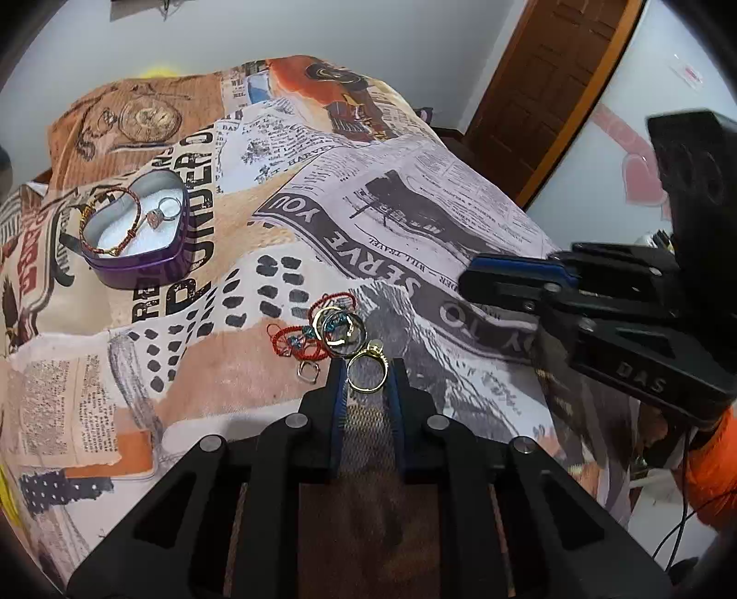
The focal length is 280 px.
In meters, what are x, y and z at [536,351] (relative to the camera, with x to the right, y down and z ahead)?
(0.089, 0.029, 0.130)

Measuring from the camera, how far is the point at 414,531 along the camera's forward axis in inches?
2.90

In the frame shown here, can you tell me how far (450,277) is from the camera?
173mm

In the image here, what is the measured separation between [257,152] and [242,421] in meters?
0.262

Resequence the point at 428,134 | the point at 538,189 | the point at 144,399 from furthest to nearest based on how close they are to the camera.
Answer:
the point at 538,189 → the point at 428,134 → the point at 144,399

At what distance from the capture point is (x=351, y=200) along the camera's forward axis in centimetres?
20.3

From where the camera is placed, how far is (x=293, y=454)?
6.6 centimetres

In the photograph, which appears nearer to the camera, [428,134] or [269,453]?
[269,453]

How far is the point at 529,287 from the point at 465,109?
2294 millimetres

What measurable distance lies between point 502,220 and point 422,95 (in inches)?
69.84

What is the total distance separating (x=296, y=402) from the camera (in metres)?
0.109

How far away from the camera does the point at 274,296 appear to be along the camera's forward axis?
0.453 feet

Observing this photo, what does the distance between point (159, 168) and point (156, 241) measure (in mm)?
129

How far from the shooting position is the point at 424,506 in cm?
8.1

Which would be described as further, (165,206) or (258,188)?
(258,188)

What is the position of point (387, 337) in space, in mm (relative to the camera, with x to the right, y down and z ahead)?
(9, 20, 138)

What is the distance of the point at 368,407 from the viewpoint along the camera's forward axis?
0.112 meters
